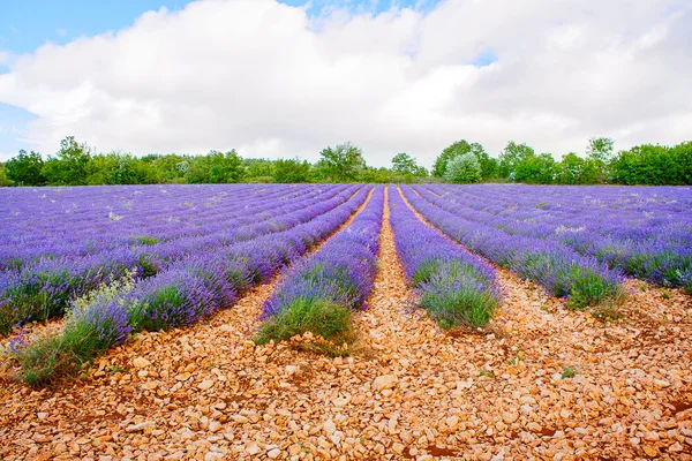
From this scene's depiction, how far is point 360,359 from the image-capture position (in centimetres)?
270

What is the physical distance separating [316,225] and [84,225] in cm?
544

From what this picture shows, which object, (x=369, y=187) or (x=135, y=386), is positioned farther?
(x=369, y=187)

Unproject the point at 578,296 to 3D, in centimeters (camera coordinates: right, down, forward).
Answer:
(225, 64, 337)

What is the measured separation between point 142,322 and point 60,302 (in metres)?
1.22

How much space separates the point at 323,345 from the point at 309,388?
1.63 ft

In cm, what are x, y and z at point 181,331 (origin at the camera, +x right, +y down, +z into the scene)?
(-144, 88, 305)

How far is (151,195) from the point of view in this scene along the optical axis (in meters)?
20.4

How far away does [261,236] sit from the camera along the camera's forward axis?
6621mm

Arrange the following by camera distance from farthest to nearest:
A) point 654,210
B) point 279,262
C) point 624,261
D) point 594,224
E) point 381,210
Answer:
1. point 381,210
2. point 654,210
3. point 594,224
4. point 279,262
5. point 624,261

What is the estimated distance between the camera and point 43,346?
2.25 metres

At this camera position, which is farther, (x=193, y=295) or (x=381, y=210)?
(x=381, y=210)

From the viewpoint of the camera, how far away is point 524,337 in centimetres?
295

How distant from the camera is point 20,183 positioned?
4444 centimetres

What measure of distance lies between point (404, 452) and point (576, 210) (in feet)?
39.1

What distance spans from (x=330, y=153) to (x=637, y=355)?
59.3 m

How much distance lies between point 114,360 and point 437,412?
7.29 ft

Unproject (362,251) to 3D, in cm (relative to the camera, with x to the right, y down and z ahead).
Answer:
(26, 33, 545)

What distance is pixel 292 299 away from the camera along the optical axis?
123 inches

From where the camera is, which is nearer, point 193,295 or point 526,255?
point 193,295

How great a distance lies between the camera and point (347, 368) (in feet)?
8.40

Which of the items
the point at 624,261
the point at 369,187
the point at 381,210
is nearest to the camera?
the point at 624,261

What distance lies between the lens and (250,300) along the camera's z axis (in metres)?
4.27
